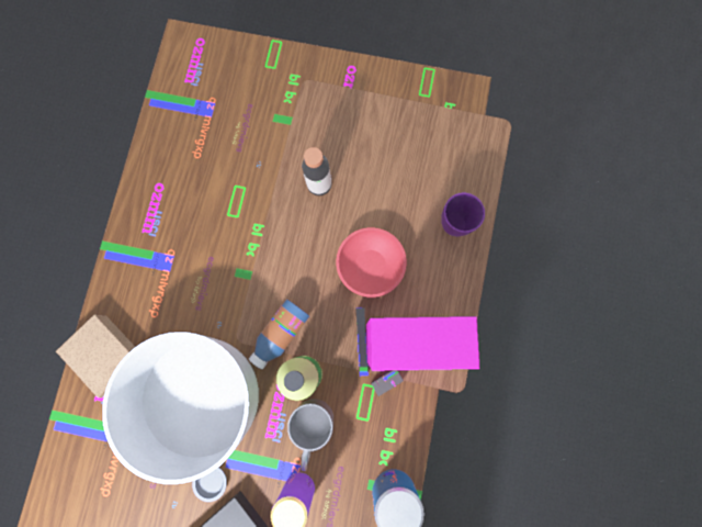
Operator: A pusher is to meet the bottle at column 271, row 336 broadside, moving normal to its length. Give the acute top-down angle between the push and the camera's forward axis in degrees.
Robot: about 53 deg
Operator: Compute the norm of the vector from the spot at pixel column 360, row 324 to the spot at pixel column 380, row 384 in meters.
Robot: about 0.115 m
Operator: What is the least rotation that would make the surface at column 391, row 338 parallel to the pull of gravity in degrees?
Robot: about 90 deg
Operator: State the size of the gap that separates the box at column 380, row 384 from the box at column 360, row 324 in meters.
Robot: about 0.017 m
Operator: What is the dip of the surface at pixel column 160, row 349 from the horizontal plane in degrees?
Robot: about 85 deg
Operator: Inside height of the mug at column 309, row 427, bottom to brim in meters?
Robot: about 0.078 m
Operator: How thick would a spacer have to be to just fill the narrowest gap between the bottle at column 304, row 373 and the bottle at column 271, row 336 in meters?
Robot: about 0.020 m
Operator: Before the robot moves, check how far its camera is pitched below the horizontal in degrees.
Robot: about 81 deg
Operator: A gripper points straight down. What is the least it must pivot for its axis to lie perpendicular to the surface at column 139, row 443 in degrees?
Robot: about 86 deg
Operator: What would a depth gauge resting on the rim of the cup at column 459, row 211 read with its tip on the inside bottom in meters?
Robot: about 0.080 m
